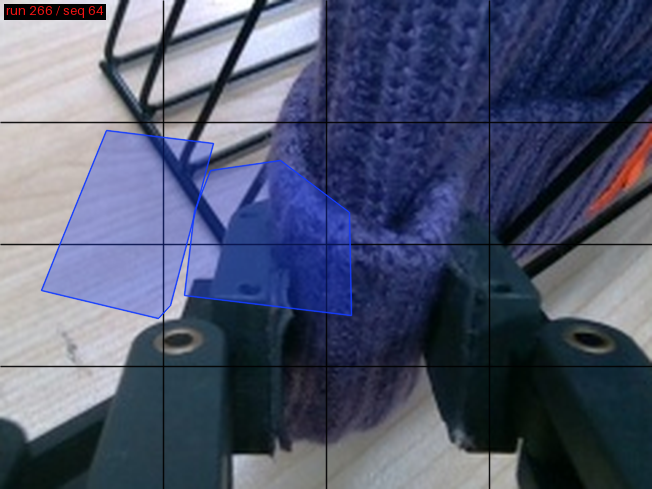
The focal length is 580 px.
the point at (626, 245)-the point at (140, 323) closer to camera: The point at (140, 323)
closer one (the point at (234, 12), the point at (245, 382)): The point at (245, 382)
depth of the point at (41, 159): 19.4 cm
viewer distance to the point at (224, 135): 21.0 cm
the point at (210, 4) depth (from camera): 24.5 cm
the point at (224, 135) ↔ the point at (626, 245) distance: 14.9 cm
